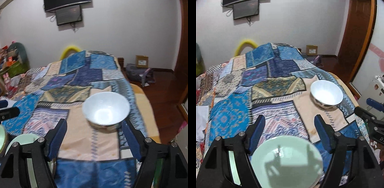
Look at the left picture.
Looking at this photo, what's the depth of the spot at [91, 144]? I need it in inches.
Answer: 9.1
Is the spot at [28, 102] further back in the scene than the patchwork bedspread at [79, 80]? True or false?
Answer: false
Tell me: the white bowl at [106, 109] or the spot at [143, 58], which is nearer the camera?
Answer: white bowl at [106, 109]
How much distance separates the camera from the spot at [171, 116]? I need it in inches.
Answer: 34.4
